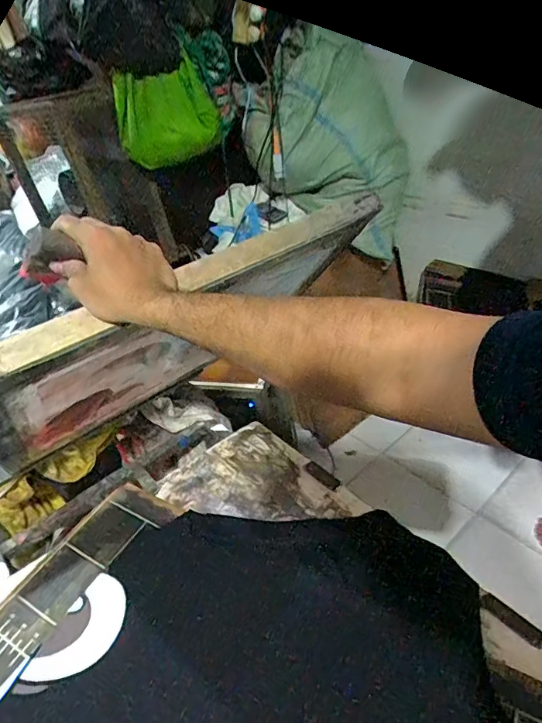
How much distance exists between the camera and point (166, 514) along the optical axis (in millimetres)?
850

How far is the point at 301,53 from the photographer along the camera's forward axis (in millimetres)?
1304

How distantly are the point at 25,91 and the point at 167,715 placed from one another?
1.586 meters

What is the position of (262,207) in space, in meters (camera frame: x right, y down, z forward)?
(-0.030, -0.522, 1.601)

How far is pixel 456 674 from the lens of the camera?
60.0cm

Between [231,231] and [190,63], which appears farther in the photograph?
[231,231]

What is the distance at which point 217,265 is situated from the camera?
51.8 centimetres

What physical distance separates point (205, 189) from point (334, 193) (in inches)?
17.00

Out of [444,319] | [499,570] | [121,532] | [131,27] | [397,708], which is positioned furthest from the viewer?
[499,570]

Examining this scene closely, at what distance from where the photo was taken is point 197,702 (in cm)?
61.7

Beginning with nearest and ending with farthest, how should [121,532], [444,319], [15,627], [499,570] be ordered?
[444,319] < [15,627] < [121,532] < [499,570]

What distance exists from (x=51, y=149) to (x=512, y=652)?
6.535 feet

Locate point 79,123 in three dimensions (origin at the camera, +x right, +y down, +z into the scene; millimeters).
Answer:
(-551, -684, 1363)

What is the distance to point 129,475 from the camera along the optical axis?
39.08 inches

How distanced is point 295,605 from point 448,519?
1047mm

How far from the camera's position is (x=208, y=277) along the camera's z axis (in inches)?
20.07

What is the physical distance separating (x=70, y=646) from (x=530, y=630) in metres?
0.644

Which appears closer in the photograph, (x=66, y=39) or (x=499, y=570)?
(x=66, y=39)

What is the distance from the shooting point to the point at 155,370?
2.811ft

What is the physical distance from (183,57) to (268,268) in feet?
3.018

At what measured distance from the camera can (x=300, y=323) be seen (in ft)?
1.118

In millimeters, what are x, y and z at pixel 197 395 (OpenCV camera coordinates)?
(-171, 80, 1095)

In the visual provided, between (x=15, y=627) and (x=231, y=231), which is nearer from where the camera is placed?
(x=15, y=627)
